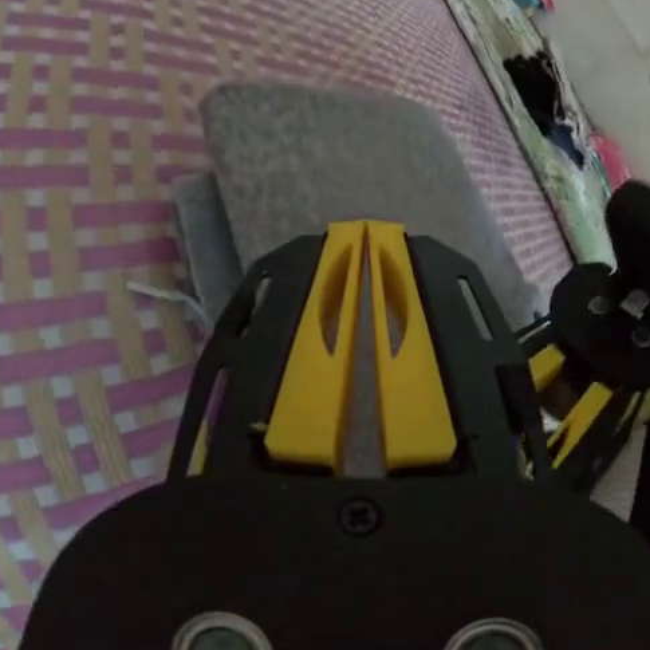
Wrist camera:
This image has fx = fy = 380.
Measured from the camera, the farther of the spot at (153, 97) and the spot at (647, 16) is the spot at (647, 16).
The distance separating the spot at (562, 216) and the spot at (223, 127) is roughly 88 centimeters.
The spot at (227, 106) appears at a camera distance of 20 centimeters.
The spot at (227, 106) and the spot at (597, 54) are 259 centimeters apart.
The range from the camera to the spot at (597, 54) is 148 centimeters.
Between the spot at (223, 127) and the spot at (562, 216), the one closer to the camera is the spot at (223, 127).
